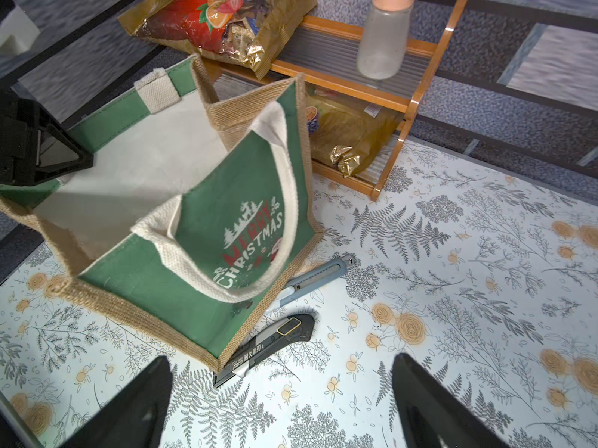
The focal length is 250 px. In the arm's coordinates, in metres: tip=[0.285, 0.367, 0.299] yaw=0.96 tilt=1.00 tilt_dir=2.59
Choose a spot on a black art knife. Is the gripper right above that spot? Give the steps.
Black art knife: pixel (269, 343)
Where the gripper would land: (296, 380)
Offset right in the picture: about -0.036 m
Offset up in the picture: about 0.042 m
Picture right, in the arm's axes = (cos(yaw), sin(yaw)) = (cos(0.96), sin(0.96)) = (0.574, 0.819)
Picture up, in the arm's axes = (-sin(yaw), cos(yaw)) = (-0.819, 0.574)
Move = offset right * picture right + offset up * picture up = -0.036 * (0.574, 0.819) + 0.042 * (-0.819, 0.574) = (-0.055, -0.005) m
Target = tip + move = (0.285, 0.367) + (-0.055, -0.005) = (0.230, 0.362) m
Distance to move = sqrt((-0.055)^2 + (-0.005)^2) = 0.055 m
Lined up (within 0.02 m)? 0.055 >= 0.02, so no
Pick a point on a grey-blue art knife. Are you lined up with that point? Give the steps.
Grey-blue art knife: pixel (311, 281)
Where the gripper would land: (296, 380)
Offset right in the picture: about 0.027 m
Offset up in the picture: about 0.125 m
Picture right, in the arm's axes = (cos(yaw), sin(yaw)) = (cos(0.96), sin(0.96)) = (0.574, 0.819)
Picture up, in the arm's axes = (-sin(yaw), cos(yaw)) = (-0.819, 0.574)
Move = offset right * picture right + offset up * picture up = 0.027 * (0.574, 0.819) + 0.125 * (-0.819, 0.574) = (-0.087, 0.094) m
Target = tip + move = (0.285, 0.367) + (-0.087, 0.094) = (0.198, 0.461) m
Distance to move = sqrt((-0.087)^2 + 0.094^2) = 0.128 m
Lined up (within 0.02 m)? 0.128 >= 0.02, so no
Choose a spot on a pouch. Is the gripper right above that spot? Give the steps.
Pouch: pixel (150, 279)
Where the gripper would land: (296, 380)
Offset right in the picture: about -0.100 m
Offset up in the picture: about 0.056 m
Picture right, in the arm's axes = (cos(yaw), sin(yaw)) = (cos(0.96), sin(0.96)) = (0.574, 0.819)
Picture up, in the arm's axes = (-sin(yaw), cos(yaw)) = (-0.819, 0.574)
Move = offset right * picture right + offset up * picture up = -0.100 * (0.574, 0.819) + 0.056 * (-0.819, 0.574) = (-0.103, -0.050) m
Target = tip + move = (0.285, 0.367) + (-0.103, -0.050) = (0.182, 0.317) m
Distance to move = sqrt((-0.103)^2 + (-0.050)^2) = 0.114 m
Lined up (within 0.02 m)? 0.114 >= 0.02, so no
